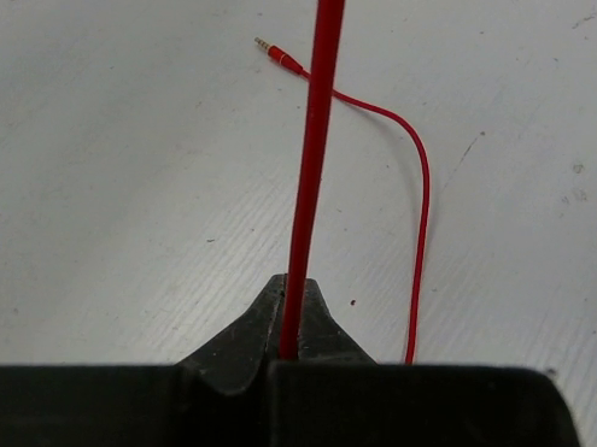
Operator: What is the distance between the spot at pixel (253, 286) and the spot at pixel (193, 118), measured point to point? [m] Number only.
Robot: 0.109
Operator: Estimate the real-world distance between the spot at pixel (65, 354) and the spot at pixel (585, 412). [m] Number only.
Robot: 0.219
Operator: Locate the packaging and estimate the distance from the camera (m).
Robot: not in the image
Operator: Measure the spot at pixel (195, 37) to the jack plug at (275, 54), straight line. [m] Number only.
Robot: 0.056
